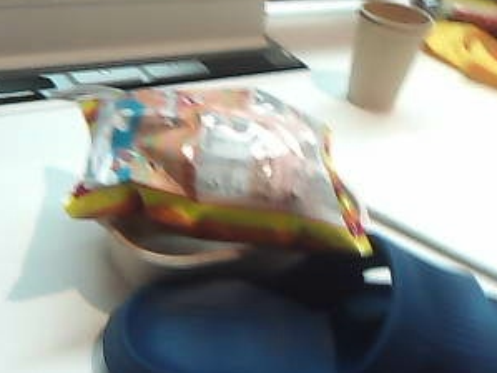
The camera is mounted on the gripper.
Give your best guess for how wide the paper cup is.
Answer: I'd put it at 6.0 centimeters.
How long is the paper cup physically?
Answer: 11.3 centimeters, roughly.
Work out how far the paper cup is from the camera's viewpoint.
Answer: Its depth is about 72.4 centimeters.
